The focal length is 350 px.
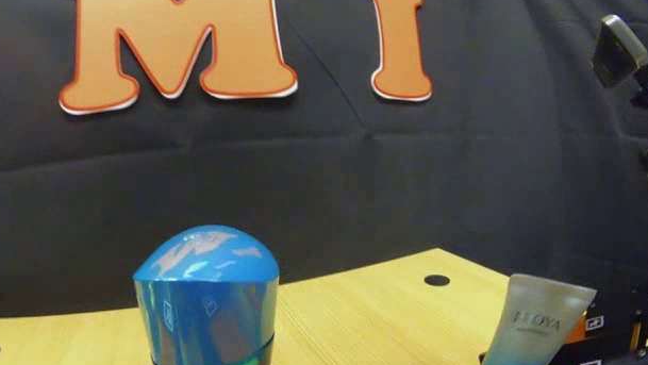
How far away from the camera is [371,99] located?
2.080ft

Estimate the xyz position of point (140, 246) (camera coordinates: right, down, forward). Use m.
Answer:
(-0.305, 0.120, 0.502)

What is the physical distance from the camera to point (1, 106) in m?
0.343

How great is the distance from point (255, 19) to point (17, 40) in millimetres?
394

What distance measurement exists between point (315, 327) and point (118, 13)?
0.648 metres

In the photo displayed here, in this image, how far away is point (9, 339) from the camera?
0.342 metres

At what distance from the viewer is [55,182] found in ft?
1.354

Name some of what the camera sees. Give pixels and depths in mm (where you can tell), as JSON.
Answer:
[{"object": "blue bottle", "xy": [209, 349], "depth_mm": 80}, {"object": "pale blue tube", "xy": [525, 344]}]

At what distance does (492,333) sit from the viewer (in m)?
0.462

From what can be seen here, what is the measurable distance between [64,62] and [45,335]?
542 millimetres

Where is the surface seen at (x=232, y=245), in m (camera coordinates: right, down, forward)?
(-0.026, 0.020, 0.092)

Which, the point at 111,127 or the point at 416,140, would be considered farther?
the point at 416,140

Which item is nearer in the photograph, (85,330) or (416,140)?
(85,330)

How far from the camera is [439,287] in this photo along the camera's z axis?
629mm

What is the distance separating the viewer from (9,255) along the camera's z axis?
38.9 cm

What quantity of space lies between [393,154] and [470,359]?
1.455 ft

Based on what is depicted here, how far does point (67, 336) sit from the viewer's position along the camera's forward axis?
1.314 feet

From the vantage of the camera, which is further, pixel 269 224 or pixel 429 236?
pixel 429 236
